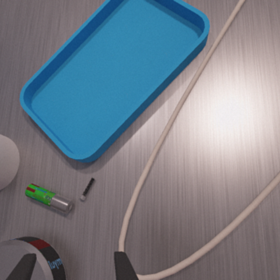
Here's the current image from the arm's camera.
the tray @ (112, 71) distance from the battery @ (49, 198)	0.15 m
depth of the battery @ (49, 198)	0.24 m
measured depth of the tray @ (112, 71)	0.28 m
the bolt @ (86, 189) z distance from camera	0.25 m
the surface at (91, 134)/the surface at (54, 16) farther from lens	The surface at (54, 16)
